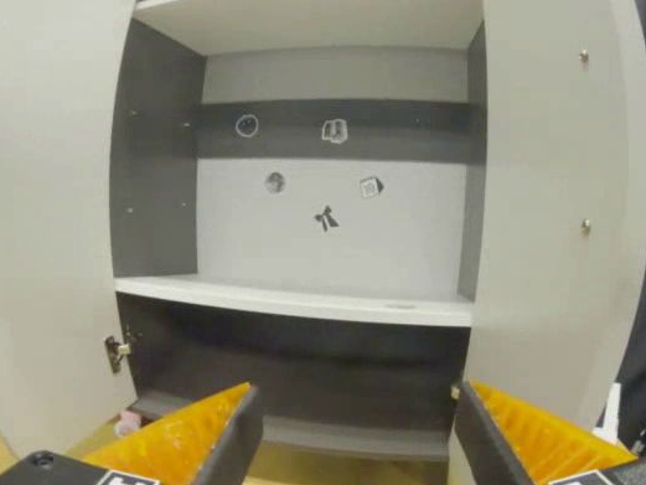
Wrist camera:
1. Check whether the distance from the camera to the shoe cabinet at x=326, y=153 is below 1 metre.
Yes
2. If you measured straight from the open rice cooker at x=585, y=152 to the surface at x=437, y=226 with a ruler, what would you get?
No open rice cooker in view, so I can't say.
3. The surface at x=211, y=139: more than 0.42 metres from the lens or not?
Yes
